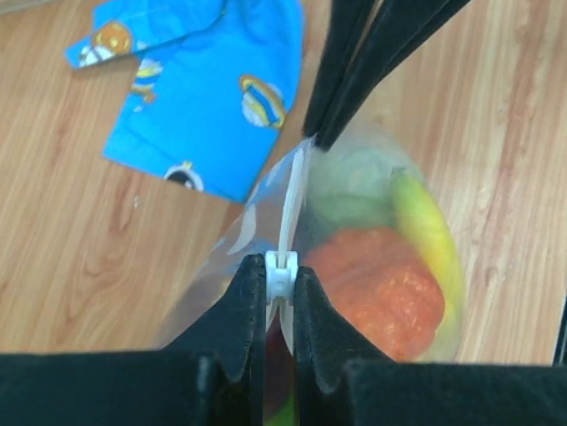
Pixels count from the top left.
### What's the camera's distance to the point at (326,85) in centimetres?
14.6 cm

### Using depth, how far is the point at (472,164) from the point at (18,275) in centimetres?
39.4 cm

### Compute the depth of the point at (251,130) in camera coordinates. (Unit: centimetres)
41.4 cm

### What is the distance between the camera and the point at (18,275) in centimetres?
41.8 cm

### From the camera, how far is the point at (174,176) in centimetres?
41.7 cm

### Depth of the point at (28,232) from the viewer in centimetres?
42.4 cm

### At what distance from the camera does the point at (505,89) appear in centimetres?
40.1 cm

